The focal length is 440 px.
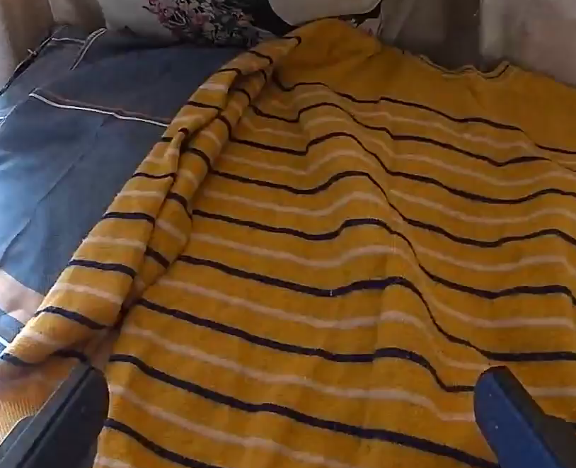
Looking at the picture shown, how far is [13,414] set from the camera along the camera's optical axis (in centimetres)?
20.4

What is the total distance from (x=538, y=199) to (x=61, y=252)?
360 millimetres

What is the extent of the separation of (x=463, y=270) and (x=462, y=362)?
2.71 inches

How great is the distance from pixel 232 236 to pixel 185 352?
8.9 cm

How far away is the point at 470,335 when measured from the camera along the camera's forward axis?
23.4cm

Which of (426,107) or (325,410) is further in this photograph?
(426,107)

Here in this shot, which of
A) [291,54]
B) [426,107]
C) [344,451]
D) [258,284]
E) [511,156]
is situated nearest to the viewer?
[344,451]

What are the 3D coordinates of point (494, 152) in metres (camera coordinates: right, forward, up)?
(0.170, 0.327, 0.068)

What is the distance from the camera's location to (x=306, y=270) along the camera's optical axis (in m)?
0.275

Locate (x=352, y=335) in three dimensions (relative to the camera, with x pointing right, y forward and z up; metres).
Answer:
(0.036, 0.236, -0.057)

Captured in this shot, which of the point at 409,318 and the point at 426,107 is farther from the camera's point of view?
the point at 426,107

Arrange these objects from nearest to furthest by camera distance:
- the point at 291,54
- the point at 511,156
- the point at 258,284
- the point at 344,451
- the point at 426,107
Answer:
the point at 344,451 → the point at 258,284 → the point at 511,156 → the point at 426,107 → the point at 291,54

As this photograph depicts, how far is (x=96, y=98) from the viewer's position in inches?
16.44

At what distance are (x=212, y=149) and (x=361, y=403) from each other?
0.699ft

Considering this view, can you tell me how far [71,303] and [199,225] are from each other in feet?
0.349

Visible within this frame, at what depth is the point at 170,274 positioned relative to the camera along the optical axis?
0.281 metres

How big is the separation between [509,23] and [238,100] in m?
0.286

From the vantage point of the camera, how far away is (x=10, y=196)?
35.2 cm

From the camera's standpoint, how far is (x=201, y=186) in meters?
0.330

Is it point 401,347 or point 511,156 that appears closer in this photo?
point 401,347

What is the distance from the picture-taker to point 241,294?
26.9 centimetres

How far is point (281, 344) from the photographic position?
9.64 inches

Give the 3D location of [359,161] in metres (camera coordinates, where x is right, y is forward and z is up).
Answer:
(0.050, 0.298, 0.051)
